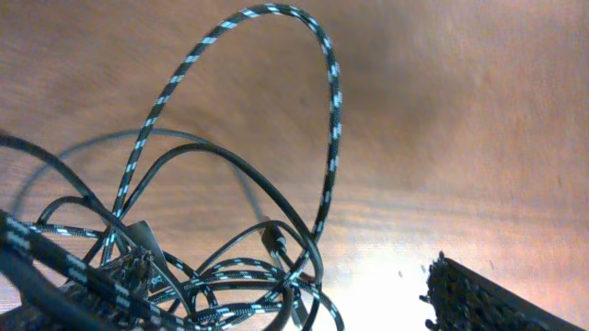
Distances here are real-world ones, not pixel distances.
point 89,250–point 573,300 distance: 55.5 centimeters
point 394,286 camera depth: 30.3 centimeters
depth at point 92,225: 22.1 centimeters
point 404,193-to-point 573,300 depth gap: 8.0 centimeters
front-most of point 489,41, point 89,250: Point 89,250
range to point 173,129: 24.0 centimeters
